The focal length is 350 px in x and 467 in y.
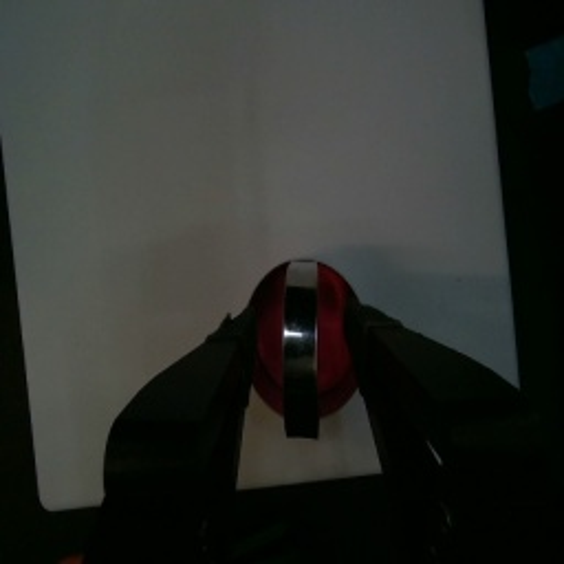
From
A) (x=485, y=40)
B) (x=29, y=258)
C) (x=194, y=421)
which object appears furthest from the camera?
(x=29, y=258)

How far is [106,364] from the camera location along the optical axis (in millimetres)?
185

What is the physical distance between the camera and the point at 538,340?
16.3 cm

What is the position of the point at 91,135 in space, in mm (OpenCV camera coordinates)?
(-101, -59, 183)

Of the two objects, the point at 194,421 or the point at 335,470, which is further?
the point at 335,470

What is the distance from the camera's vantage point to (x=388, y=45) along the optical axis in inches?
6.57

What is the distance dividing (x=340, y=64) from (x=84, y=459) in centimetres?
20.7

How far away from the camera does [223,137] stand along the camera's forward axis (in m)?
0.176

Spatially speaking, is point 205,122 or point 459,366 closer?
point 459,366

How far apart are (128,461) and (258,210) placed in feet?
0.393

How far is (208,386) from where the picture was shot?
8.7cm

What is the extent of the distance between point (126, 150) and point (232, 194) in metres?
0.060

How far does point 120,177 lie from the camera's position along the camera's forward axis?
0.182 metres

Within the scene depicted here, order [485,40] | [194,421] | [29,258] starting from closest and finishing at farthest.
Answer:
[194,421] < [485,40] < [29,258]

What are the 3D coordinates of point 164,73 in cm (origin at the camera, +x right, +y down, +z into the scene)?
(-6.0, -8.1, 17.8)

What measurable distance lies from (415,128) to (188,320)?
0.135 meters

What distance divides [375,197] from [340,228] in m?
0.020

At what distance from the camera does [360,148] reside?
0.169 metres

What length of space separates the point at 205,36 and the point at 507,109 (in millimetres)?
151

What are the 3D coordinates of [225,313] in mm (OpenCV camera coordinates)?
(-28, 12, 178)

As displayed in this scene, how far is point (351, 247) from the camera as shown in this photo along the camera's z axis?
0.561 feet

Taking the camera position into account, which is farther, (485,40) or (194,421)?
(485,40)

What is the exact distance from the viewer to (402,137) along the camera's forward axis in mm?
167
